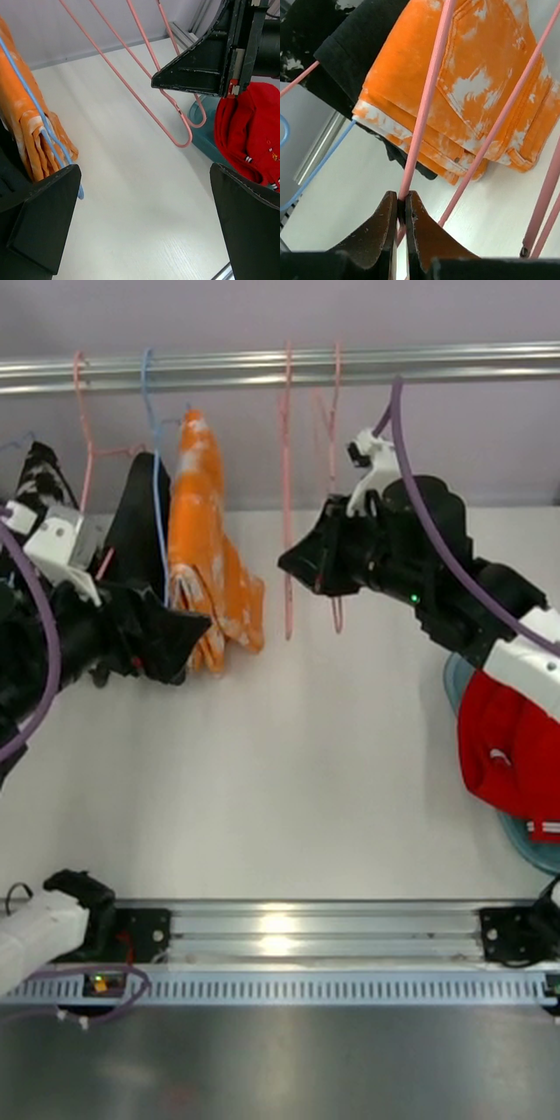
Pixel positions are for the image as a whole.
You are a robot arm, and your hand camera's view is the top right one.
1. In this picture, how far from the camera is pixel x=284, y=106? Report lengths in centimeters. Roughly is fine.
I'd estimate 65 cm.
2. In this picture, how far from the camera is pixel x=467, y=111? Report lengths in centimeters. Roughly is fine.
I'd estimate 35 cm.
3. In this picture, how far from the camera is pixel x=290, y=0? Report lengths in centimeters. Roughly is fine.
I'd estimate 53 cm.
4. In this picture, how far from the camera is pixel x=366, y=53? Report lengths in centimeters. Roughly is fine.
I'd estimate 33 cm.
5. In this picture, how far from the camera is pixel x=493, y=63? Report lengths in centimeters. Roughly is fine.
I'd estimate 35 cm.
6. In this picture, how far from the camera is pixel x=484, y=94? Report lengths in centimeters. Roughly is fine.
I'd estimate 36 cm.
